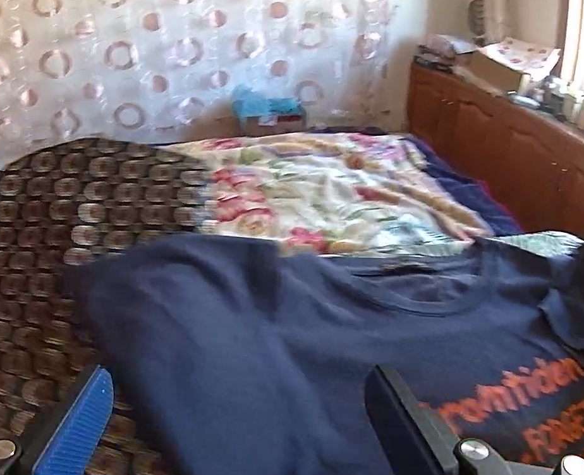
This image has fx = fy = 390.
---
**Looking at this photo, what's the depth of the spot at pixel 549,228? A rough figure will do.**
1.4 meters.

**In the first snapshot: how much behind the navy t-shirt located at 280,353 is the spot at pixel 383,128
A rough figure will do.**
2.0 meters.

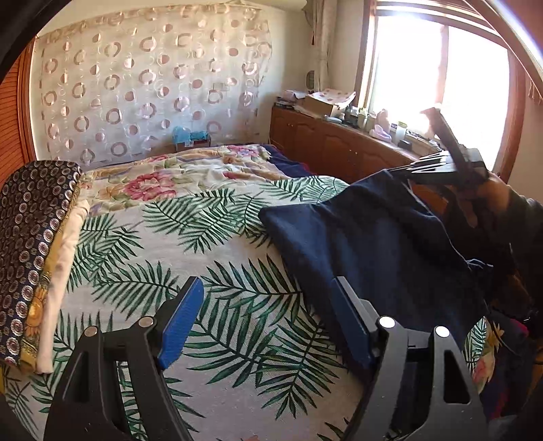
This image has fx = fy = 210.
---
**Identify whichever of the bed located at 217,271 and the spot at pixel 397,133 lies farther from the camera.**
The spot at pixel 397,133.

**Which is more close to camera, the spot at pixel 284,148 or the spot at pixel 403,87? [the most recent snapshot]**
The spot at pixel 403,87.

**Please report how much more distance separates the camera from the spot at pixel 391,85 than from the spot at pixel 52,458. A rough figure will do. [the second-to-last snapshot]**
2.0 meters.

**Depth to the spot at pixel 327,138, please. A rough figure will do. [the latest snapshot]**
1.5 meters.

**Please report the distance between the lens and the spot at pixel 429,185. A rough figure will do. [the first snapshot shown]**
1.2 meters.

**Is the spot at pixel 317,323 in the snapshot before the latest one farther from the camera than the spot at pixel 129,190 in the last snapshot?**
No.

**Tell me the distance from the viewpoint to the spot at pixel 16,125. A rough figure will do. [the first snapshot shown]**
1.6 meters.

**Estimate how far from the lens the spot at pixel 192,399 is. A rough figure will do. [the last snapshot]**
0.1 meters.

